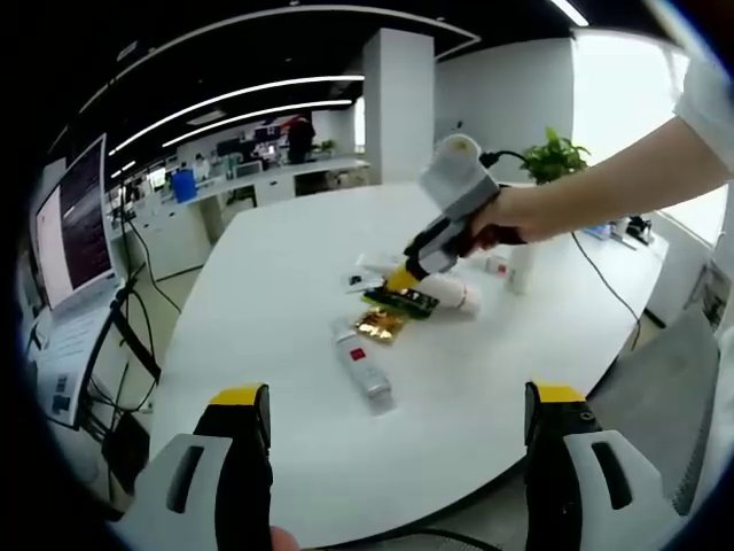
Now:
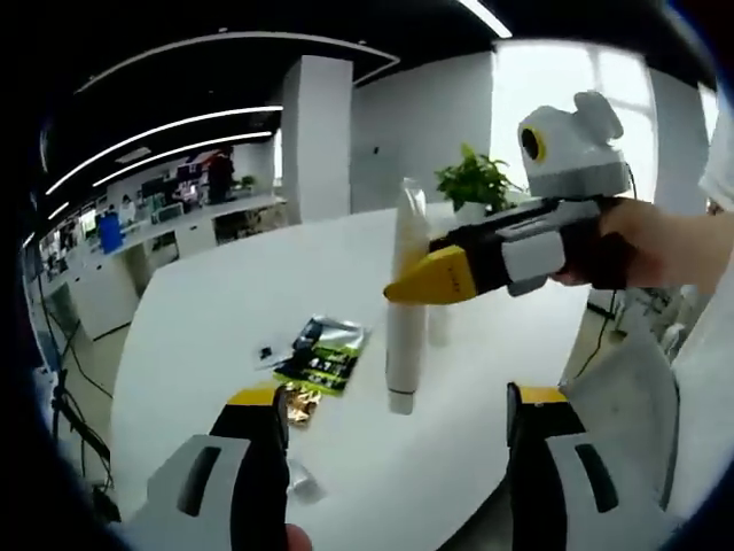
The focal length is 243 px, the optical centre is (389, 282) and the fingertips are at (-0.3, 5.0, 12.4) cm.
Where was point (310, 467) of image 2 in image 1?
[389, 376]
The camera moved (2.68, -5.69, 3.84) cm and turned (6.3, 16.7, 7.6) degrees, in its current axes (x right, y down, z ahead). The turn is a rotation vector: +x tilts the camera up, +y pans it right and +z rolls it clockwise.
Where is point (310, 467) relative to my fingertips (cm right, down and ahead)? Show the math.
Same point in image 1: (389, 376)
Lens distortion: too large to triangulate
Estimated depth ≈ 19.4 cm
Right of the camera ≈ -8.6 cm
Down from the camera ≈ 19.8 cm
Offset = (right, down, depth) - fingertips = (-8.6, 19.8, 19.4) - (-0.3, 5.0, 12.4) = (-8.3, 14.8, 7.0) cm
Between the fingers? no
